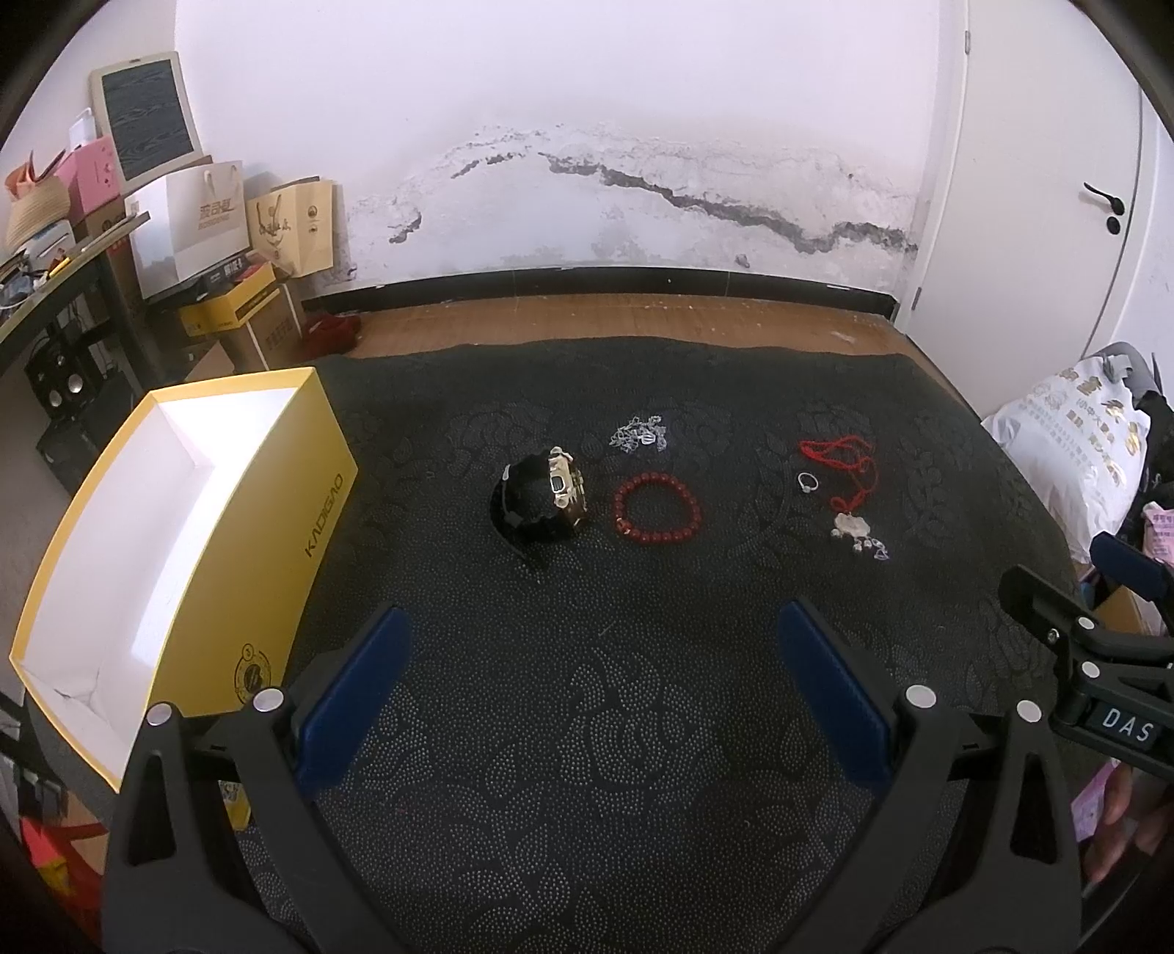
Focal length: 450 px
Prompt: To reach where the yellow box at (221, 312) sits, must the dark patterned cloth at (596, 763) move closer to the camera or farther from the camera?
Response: farther

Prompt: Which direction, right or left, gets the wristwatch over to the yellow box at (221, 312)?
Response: left

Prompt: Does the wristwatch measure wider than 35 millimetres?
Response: Yes.

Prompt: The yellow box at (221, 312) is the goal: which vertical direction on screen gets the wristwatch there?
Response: up

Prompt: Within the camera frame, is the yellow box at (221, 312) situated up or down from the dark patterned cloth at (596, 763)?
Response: up

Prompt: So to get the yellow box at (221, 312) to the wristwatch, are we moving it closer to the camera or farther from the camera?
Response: closer

